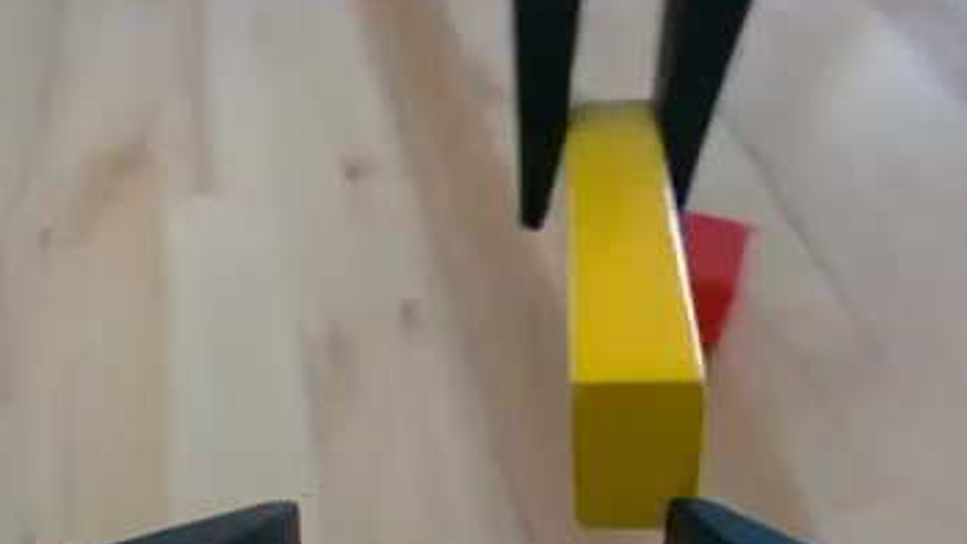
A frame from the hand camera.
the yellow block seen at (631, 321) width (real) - 1.5 cm
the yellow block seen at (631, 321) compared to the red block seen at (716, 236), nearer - the yellow block
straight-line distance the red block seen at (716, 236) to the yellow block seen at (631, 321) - 17.3 cm
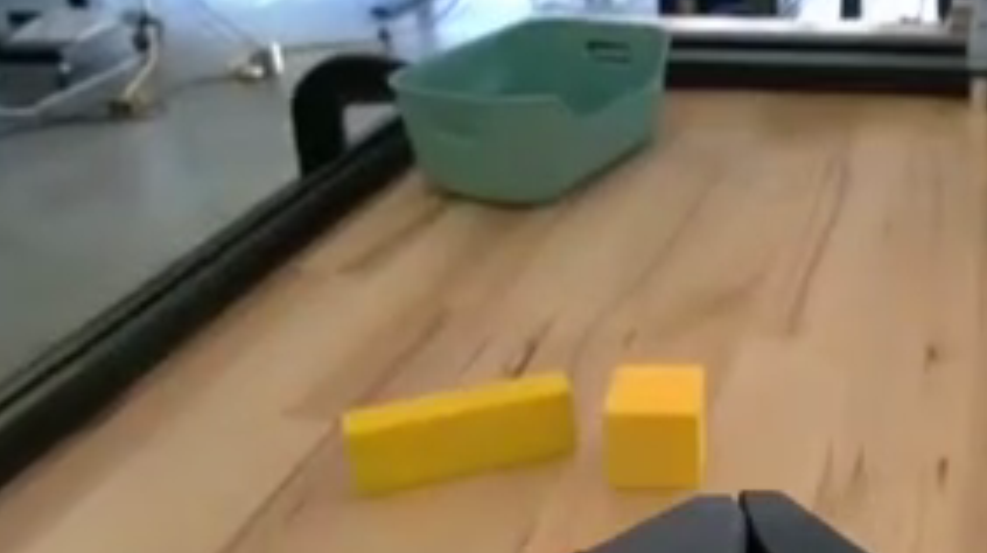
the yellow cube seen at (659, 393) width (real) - 3.1 cm
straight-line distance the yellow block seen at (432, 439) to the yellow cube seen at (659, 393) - 7.6 cm
